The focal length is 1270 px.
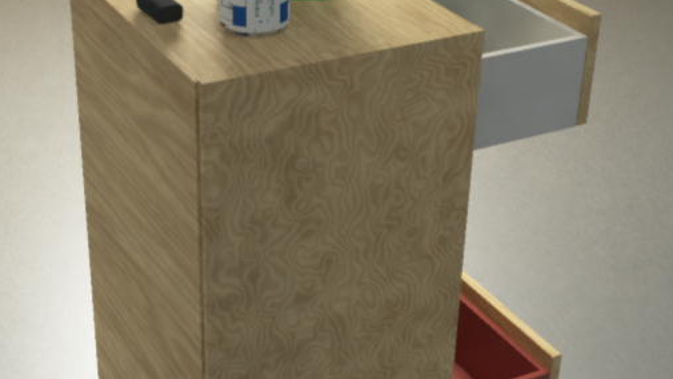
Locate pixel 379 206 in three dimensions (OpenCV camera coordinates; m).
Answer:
(0.040, 0.016, 1.192)

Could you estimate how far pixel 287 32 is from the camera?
114.5 cm

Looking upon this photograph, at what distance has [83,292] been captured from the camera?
5.814 ft

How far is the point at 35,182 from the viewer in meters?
2.053

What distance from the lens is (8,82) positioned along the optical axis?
2.398 m

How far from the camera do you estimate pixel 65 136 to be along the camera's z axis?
7.221ft

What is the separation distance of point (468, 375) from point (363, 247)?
46.1 cm

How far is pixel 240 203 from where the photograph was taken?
43.75 inches

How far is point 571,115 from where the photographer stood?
1.297m

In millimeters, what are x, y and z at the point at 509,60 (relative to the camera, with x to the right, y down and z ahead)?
(165, -123, 1224)

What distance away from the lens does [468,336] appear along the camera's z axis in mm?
1589
